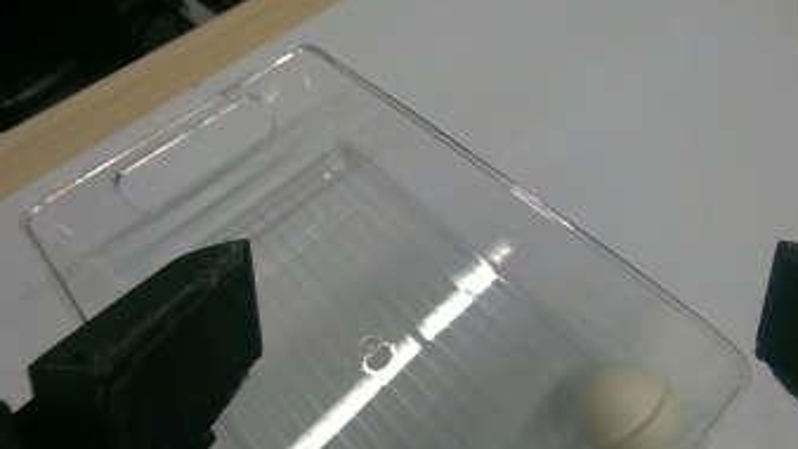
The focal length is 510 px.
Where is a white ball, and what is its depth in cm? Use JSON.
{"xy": [631, 417], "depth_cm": 19.1}
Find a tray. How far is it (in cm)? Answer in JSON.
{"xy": [449, 306], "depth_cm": 26.5}
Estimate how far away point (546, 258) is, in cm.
27.9
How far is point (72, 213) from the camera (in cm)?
23.0
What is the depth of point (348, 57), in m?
0.378
